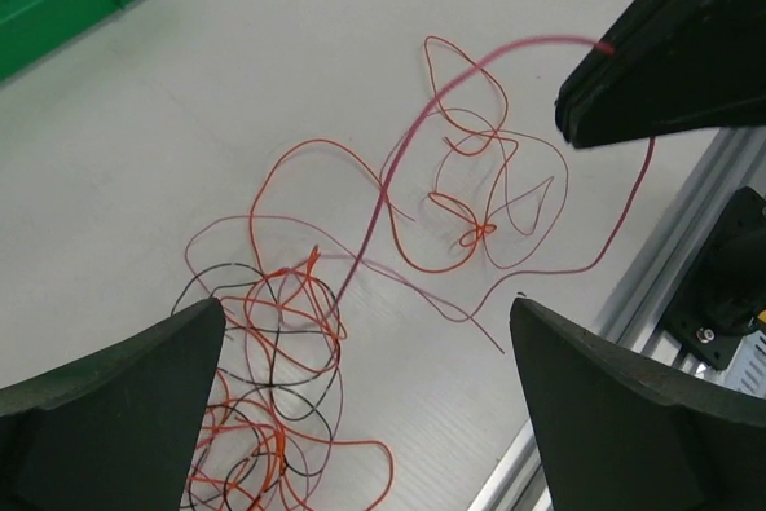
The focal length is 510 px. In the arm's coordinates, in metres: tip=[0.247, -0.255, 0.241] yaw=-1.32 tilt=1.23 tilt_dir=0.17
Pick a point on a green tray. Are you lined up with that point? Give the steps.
Green tray: pixel (7, 25)
Going straight down, the gripper lands at: (293, 379)
Gap right in the picture ≈ -0.205 m
Gap up in the picture ≈ 0.216 m
Picture right, in the arm's axes = (cos(yaw), sin(yaw)) = (cos(-1.32), sin(-1.32)) = (0.248, -0.969)
Picture up, in the arm's axes = (-sin(yaw), cos(yaw)) = (0.969, 0.248)
Move = gap right × picture right + gap up × picture up = -0.205 × (0.248, -0.969) + 0.216 × (0.969, 0.248) = (0.158, 0.252) m
New position = tip + move = (0.247, -0.255) + (0.158, 0.252) = (0.405, -0.003) m
Length of the move = √(0.158² + 0.252²) = 0.297 m
Lined up (within 0.02 m)? 0.297 ≥ 0.02, so no
